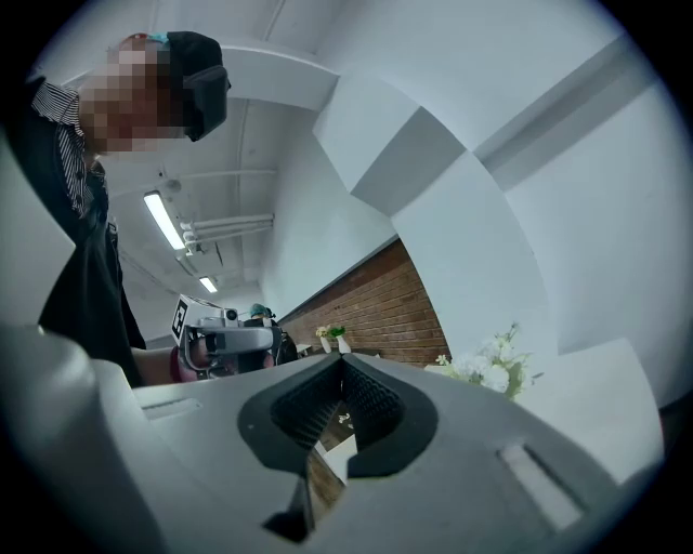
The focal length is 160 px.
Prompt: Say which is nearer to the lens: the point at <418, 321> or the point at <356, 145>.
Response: the point at <356, 145>

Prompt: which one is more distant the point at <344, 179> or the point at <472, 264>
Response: the point at <344, 179>

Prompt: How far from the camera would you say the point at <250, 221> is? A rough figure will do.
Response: 2.22 metres

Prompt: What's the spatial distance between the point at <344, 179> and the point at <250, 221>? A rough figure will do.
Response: 2.13 metres

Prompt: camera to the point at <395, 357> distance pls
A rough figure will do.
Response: 1.14 metres

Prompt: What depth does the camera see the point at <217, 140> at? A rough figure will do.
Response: 1.24 metres

